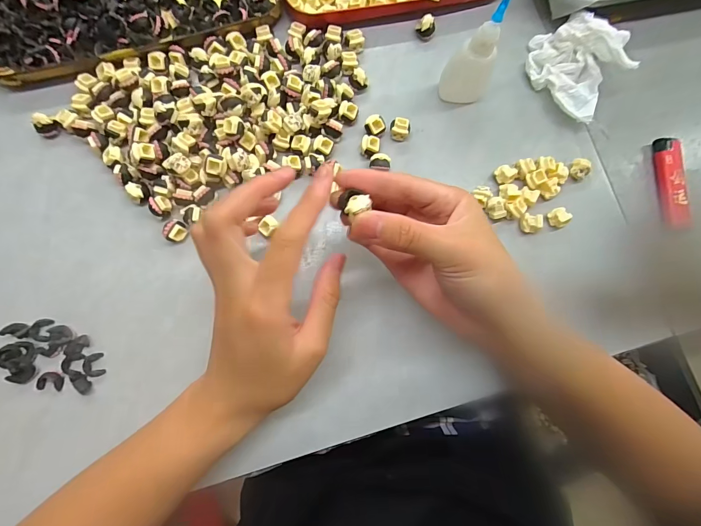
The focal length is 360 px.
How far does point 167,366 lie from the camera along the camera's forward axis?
0.861 ft

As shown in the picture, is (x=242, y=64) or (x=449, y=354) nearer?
(x=449, y=354)

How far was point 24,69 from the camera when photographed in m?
0.279

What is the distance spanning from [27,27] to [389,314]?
35.5cm

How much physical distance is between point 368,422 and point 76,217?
0.267m

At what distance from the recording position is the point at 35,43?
27.1 cm

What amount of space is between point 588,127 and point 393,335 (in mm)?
248

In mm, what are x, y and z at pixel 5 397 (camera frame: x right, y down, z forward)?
(-238, 93, 249)

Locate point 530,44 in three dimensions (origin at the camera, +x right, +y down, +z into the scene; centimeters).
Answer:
(15.8, -19.1, 31.2)

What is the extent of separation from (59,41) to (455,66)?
30.7cm

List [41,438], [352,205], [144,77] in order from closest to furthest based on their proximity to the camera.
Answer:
[352,205], [41,438], [144,77]

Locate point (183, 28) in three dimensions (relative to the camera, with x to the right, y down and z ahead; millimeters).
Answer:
(-135, -190, 290)

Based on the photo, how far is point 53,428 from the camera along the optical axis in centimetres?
25.0

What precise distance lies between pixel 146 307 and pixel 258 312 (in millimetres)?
132

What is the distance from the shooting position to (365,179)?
0.634 ft

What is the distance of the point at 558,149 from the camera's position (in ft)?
0.983

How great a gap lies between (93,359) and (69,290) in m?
0.055

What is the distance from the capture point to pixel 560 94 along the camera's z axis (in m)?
0.289

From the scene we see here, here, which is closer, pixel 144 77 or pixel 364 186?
pixel 364 186

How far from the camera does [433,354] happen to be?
261 millimetres

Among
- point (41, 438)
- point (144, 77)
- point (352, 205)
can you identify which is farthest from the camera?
point (144, 77)

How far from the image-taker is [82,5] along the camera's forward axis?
27.8 cm
